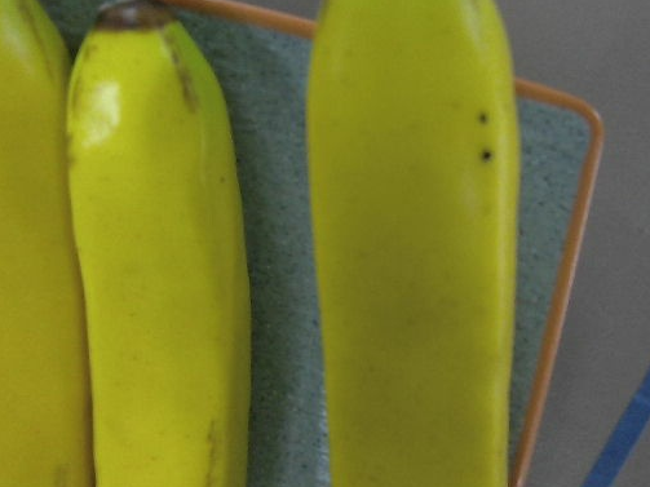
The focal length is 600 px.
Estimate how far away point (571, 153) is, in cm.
14.6
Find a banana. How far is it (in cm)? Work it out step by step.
Location: (154, 184)
Opposite edges: (81, 263), (244, 250)
Size in pixels = √((244 - 81)² + (263 - 250)²) = 164 px
Physical size ≈ 3.7 cm
Distance from the camera = focal length × physical size / size in pixels = 600 × 3.7 / 164 = 13.5 cm
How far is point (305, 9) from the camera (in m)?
0.20
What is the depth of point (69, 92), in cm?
13.4
